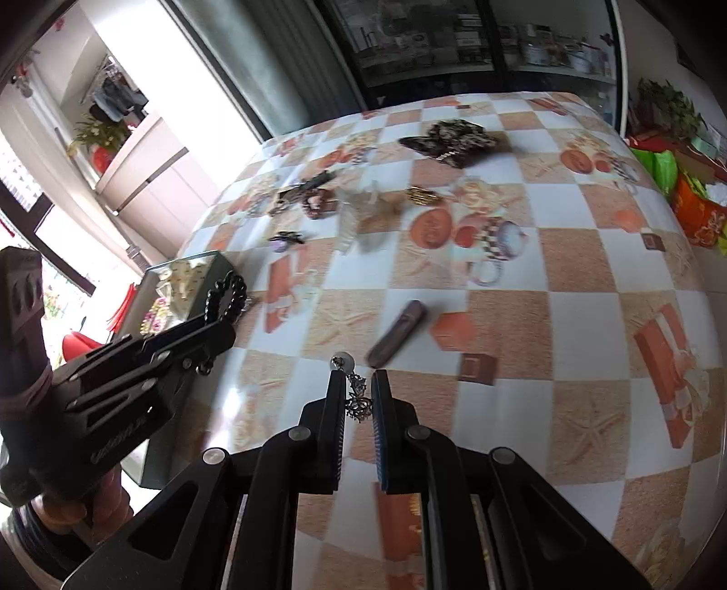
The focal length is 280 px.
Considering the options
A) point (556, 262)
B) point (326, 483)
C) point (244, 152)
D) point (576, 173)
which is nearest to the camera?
point (326, 483)

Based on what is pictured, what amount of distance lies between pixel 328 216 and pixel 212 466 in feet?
0.947

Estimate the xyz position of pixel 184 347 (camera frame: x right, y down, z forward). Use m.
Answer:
(-0.094, 0.020, 0.130)

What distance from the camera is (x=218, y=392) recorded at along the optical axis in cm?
23.8

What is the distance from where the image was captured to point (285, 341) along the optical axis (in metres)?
0.238

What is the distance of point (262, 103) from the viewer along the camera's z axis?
0.493m

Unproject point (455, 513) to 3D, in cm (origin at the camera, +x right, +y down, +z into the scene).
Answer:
(2.2, 4.5, 4.6)

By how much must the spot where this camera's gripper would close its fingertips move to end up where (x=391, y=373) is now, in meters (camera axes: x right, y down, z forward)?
(0.023, 0.007, 0.058)

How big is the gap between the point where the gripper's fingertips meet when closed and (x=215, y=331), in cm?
8.9

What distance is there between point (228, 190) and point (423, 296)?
0.473 meters

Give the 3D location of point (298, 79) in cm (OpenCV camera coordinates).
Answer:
(-13.5, -54.3, 47.9)

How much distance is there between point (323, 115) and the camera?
584 millimetres

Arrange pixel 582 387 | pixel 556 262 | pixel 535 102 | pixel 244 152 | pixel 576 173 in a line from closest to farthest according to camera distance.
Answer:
pixel 582 387, pixel 556 262, pixel 576 173, pixel 535 102, pixel 244 152

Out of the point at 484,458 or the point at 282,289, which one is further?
the point at 282,289

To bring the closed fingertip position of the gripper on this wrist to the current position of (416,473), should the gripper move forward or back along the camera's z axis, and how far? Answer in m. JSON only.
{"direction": "back", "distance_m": 0.062}

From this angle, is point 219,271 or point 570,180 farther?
point 219,271

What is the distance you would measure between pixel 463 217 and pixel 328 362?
0.173 meters

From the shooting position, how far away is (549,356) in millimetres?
147

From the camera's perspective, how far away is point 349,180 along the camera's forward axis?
333 mm

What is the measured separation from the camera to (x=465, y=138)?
24.5cm

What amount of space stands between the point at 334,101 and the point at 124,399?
0.812 meters

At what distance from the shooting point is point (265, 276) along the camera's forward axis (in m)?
0.295

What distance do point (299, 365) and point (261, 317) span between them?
0.076 m

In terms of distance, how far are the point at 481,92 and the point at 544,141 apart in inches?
24.69

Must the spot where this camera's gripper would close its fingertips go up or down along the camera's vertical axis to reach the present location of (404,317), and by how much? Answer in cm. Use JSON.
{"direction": "up", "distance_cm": 3.1}

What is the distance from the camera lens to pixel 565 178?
0.669ft

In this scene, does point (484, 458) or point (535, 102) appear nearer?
point (484, 458)
